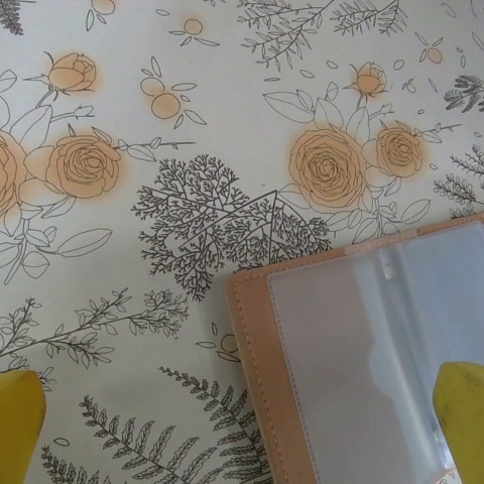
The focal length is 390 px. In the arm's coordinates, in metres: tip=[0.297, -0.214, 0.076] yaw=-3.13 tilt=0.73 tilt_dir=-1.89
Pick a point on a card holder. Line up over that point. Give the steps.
Card holder: at (346, 333)
Spot straight below the gripper: (193, 367)
Gap right in the picture ≈ 0.066 m
Gap up in the picture ≈ 0.012 m
Picture right, in the arm's axes = (cos(yaw), sin(yaw)) = (cos(-3.13), sin(-3.13)) = (-1.000, -0.012)
Picture up, in the arm's axes = (-sin(yaw), cos(yaw)) = (0.012, -1.000)
Move = gap right × picture right + gap up × picture up = 0.066 × (-1.000, -0.012) + 0.012 × (0.012, -1.000) = (-0.066, -0.013) m
Goal = tip + move = (0.297, -0.214) + (-0.066, -0.013) = (0.231, -0.227) m
Distance to move = √((-0.066)² + (-0.013)²) = 0.067 m
Already lined up (within 0.02 m)? 0.067 ≥ 0.02, so no
